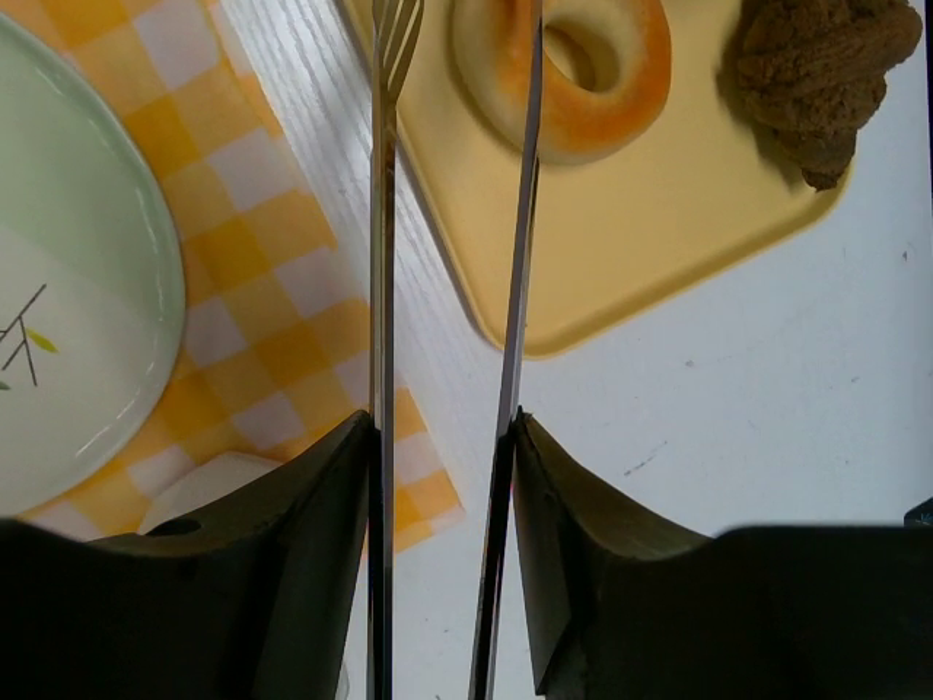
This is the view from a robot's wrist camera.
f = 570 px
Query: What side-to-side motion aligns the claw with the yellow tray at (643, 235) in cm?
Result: Right 9.5 centimetres
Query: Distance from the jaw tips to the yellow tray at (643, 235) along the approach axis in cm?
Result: 15.1 centimetres
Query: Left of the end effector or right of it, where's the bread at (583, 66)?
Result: Right
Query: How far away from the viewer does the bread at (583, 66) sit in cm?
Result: 23.3 centimetres
